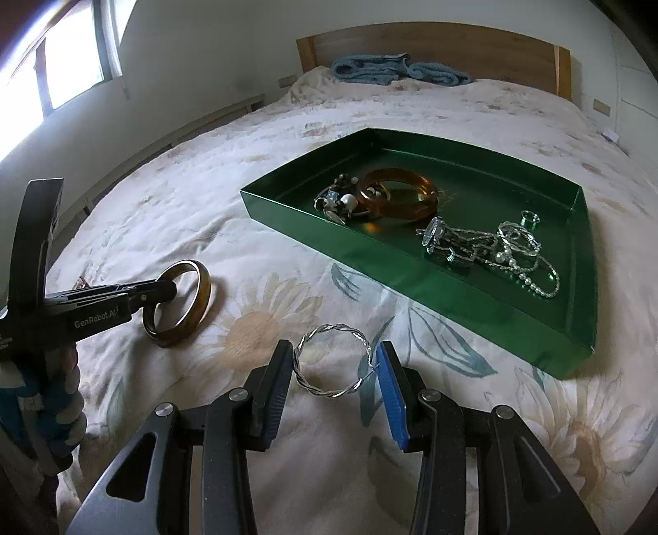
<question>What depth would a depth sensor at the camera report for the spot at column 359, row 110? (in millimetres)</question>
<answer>628 millimetres</answer>
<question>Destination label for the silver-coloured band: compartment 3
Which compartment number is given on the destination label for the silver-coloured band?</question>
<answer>Compartment 3</answer>
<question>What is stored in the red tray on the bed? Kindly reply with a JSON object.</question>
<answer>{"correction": "The tray on the bed is green, not red.", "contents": "assorted jewellery, including an amber-brown bangle and silver-coloured pieces"}</answer>
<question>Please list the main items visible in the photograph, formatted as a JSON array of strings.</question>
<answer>["twisted silver-coloured band", "gold-coloured band", "green tray", "assorted jewellery", "amber-brown bangle", "bed with floral bedding", "wooden headboard", "blue folded cloths", "black gripper jaws", "handheld gripping device", "window"]</answer>
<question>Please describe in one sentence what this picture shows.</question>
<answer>A gripper holds a twisted silver-coloured band above a bed with floral bedding, beside a tray of jewellery, while another gripping device at the left holds a gold-coloured band.</answer>
